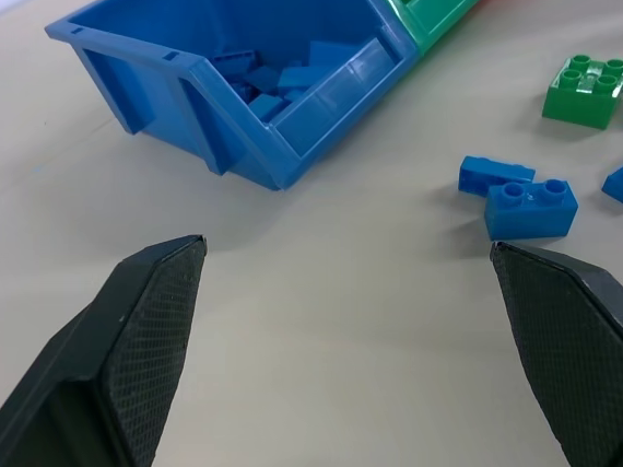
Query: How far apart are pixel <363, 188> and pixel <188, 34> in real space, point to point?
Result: It comes to 17.4 centimeters.
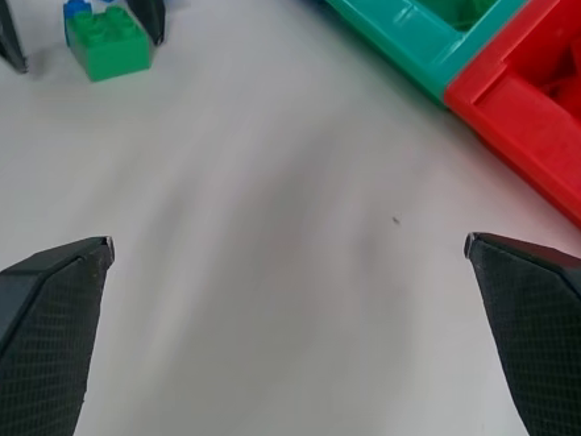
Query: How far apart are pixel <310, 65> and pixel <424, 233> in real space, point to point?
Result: It comes to 12.1 centimeters.
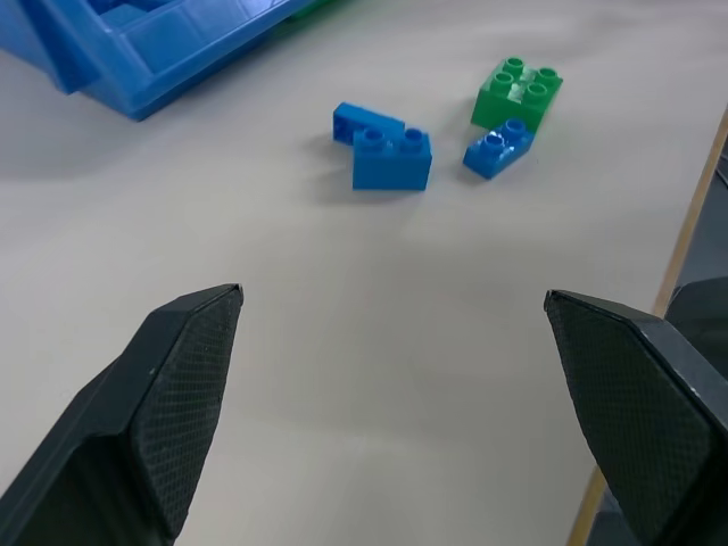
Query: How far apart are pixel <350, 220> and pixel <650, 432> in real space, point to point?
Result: It comes to 12.6 centimeters.
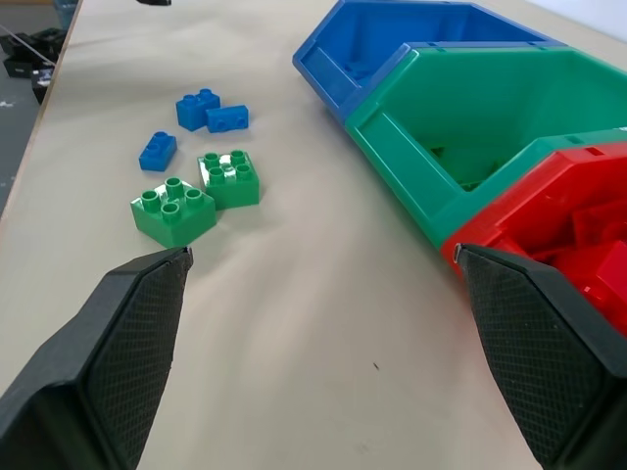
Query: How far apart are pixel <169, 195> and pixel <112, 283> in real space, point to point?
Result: It comes to 14.6 centimeters.
